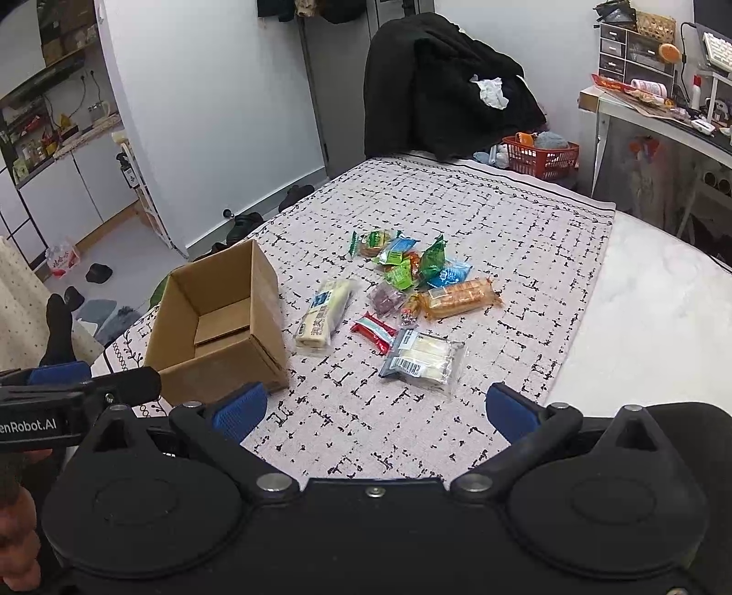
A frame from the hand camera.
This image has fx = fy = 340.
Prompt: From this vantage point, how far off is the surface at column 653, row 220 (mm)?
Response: around 689 mm

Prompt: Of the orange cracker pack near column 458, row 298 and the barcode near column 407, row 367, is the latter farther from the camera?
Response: nope

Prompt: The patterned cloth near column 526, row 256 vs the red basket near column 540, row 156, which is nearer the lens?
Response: the patterned cloth

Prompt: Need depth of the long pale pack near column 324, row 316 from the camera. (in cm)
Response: around 42.4 cm

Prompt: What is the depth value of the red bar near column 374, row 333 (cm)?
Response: around 41.0 cm

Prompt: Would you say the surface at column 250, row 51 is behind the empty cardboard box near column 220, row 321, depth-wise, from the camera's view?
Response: yep

